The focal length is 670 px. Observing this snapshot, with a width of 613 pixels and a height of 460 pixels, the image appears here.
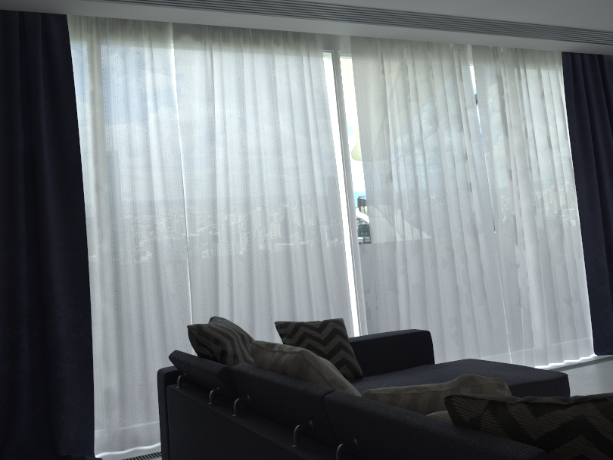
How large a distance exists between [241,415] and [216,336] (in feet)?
2.11

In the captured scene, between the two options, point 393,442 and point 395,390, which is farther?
point 395,390

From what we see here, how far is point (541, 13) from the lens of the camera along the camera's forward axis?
180 inches

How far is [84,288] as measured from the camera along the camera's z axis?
387cm

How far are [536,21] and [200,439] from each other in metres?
3.69

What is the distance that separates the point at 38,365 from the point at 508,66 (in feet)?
13.5

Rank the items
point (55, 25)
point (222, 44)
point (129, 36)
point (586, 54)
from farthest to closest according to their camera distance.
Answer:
point (586, 54), point (222, 44), point (129, 36), point (55, 25)

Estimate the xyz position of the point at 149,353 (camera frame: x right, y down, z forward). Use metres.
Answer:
(-0.93, 0.73, 4.06)

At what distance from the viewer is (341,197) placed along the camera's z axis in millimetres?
4804

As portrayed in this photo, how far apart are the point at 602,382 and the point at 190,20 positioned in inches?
142

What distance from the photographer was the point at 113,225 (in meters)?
3.97

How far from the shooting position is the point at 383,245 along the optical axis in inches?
188

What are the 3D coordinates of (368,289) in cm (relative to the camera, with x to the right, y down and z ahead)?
(45, 43, 491)

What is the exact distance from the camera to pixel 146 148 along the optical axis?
13.4 feet

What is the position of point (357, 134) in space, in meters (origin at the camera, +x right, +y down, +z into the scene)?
(0.38, -0.72, 4.98)

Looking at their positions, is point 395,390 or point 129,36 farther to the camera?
point 129,36

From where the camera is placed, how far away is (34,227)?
12.5 feet

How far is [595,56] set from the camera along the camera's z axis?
576 centimetres

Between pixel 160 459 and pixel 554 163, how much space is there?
3.82 metres

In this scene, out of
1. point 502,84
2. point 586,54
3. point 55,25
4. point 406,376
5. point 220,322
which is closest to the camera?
point 220,322

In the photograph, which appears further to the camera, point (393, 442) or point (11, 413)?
point (11, 413)

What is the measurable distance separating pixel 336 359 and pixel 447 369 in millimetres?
627

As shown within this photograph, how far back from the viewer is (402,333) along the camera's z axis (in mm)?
4059
